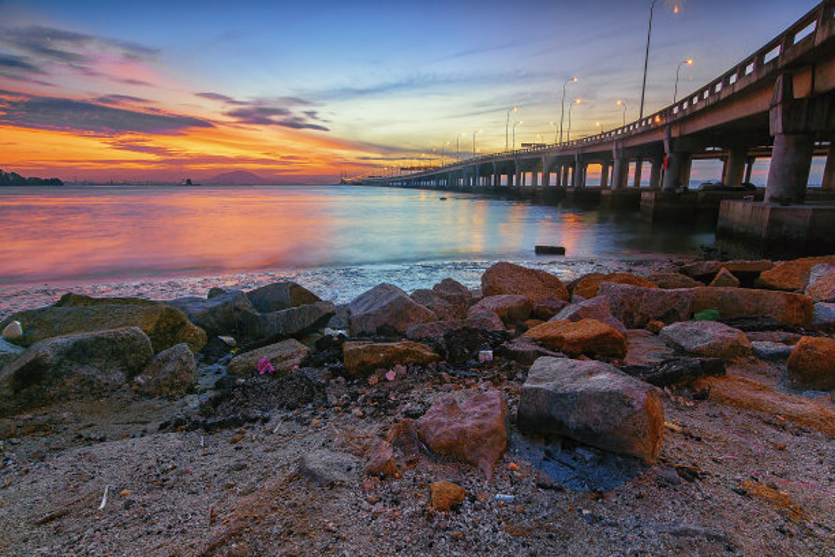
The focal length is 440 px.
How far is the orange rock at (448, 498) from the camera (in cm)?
237.5
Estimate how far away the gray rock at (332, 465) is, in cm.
268.6
